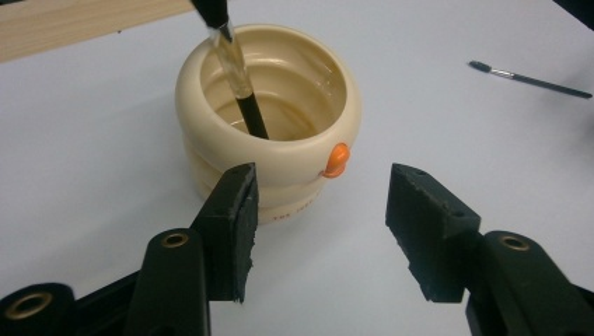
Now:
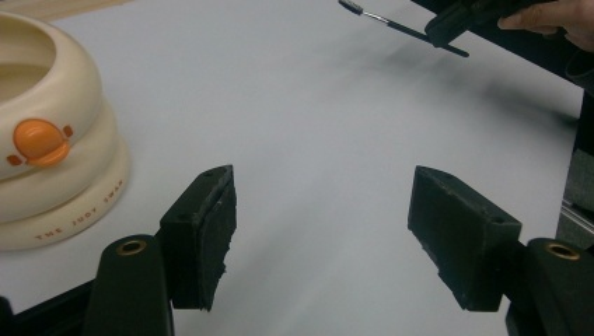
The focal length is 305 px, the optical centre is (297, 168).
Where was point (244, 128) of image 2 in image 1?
[405, 136]
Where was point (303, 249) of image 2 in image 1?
hidden
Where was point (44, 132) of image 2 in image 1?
[344, 155]
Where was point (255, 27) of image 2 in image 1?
[409, 26]
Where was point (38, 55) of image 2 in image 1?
[297, 65]
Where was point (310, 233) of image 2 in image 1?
hidden
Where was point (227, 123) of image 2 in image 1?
[390, 129]
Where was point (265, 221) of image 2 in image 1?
hidden
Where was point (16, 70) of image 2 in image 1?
[273, 73]
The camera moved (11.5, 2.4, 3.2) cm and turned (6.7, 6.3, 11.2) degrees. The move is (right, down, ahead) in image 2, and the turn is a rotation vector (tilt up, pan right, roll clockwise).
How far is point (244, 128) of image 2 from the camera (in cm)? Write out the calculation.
Match in image 1: (405, 136)
Lens distortion: small
Corrected for the turn = (405, 136) rotated by (-6.7, -6.3, -11.2) degrees = (363, 156)
Parallax in x = 363 - 244 = 119 px
Pixels from centre = 363 - 297 = 66 px
Depth = (focal length * move right - pixels from centre * move ahead) / parallax = (305 * 11.5 - 66 * 3.2) / 119 = (3507.5 - 211.2) / 119 = 3296.3 / 119 = 27.7 cm
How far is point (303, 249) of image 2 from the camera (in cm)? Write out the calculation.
Match in image 1: hidden, so can't triangulate
Estimated depth ~ 22.0 cm
